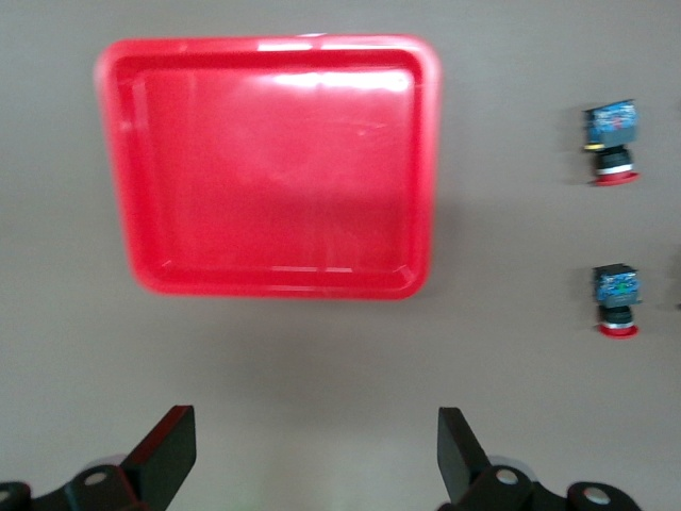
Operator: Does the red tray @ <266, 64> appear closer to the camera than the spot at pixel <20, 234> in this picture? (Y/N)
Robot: Y.
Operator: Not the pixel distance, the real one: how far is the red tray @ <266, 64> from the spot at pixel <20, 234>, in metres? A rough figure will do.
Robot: 0.36 metres.
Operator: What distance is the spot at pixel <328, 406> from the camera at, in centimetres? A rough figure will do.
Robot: 54 centimetres.
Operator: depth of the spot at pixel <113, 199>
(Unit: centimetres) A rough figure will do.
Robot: 47 centimetres.
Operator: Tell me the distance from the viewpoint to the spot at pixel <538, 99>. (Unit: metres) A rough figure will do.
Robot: 0.41 metres.
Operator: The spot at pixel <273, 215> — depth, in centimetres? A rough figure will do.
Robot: 47 centimetres.
